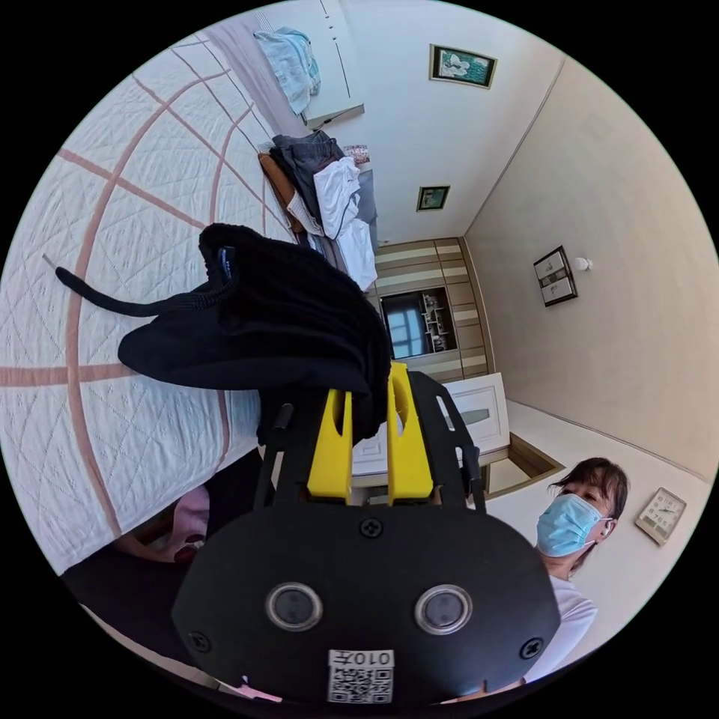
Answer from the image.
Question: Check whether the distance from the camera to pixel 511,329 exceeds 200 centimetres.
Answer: yes

